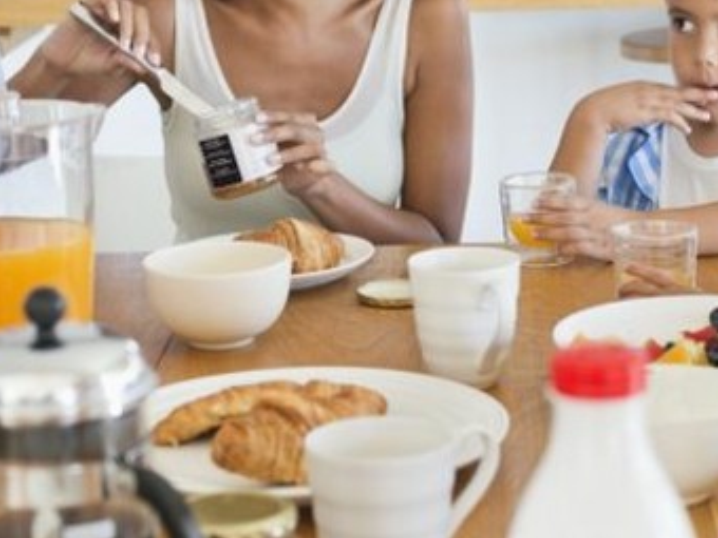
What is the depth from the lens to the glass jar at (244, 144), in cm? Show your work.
Edge pixels: (223, 106), (251, 193)
Real span parallel to the image plane ≈ 9.0 cm
Span in the image = √((251 - 223)² + (193 - 106)²) = 91 px
Focal length ≈ 2040 px
Depth = focal length × real span / span in the image = 2040 × 9.0 / 91 = 201.8 cm
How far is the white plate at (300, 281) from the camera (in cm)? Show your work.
Edge pixels: (197, 242), (373, 244)
Real span parallel to the image plane ≈ 16.6 cm
Span in the image = √((373 - 197)² + (244 - 242)²) = 176 px
Depth = focal length × real span / span in the image = 2040 × 16.6 / 176 = 192.4 cm
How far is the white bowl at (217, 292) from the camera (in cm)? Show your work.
Edge pixels: (145, 288), (291, 288)
Real span parallel to the image plane ≈ 12.0 cm
Span in the image = 291 - 145 = 146 px
Depth = focal length × real span / span in the image = 2040 × 12.0 / 146 = 167.7 cm
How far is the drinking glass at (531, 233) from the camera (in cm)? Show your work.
Edge pixels: (537, 172), (537, 265)
Real span parallel to the image plane ≈ 8.9 cm
Span in the image = 265 - 172 = 93 px
Depth = focal length × real span / span in the image = 2040 × 8.9 / 93 = 195.2 cm
